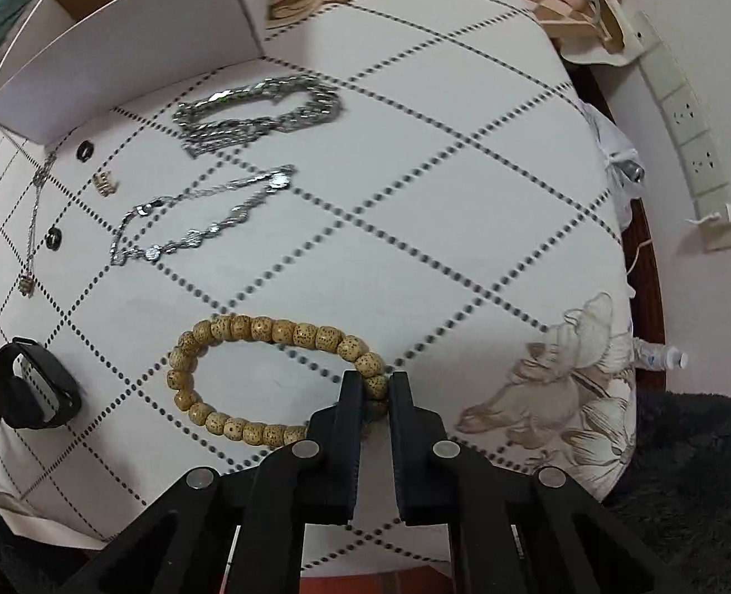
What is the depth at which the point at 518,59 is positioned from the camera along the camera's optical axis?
138 mm

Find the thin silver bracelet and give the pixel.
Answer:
(199, 223)

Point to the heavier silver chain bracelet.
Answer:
(261, 108)

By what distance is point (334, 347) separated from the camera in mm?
129

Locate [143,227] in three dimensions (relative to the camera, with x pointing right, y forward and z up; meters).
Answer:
(-0.106, 0.137, 0.033)

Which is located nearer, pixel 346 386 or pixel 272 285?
pixel 346 386

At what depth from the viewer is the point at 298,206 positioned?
13.5 centimetres

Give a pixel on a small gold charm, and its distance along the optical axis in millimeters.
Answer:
[105, 183], 140 millimeters

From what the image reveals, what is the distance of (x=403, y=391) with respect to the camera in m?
0.107

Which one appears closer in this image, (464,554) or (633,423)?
(464,554)

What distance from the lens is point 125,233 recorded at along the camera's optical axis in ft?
0.450

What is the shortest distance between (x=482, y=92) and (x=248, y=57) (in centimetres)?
12.1

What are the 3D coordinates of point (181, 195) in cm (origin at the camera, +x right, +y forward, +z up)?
(-8.5, 13.7, 4.6)

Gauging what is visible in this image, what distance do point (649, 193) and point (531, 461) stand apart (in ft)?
2.086

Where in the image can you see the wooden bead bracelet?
(271, 378)

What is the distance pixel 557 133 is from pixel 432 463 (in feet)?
0.507

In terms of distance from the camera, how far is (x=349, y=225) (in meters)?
0.134

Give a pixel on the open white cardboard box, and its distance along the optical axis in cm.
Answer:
(137, 44), 10.5 cm

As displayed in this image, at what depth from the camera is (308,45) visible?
0.464 ft

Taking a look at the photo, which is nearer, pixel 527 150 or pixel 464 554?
pixel 464 554

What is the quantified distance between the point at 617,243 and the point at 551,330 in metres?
0.057

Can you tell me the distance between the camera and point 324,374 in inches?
5.13

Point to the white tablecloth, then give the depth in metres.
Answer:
[433,206], 0.134 metres
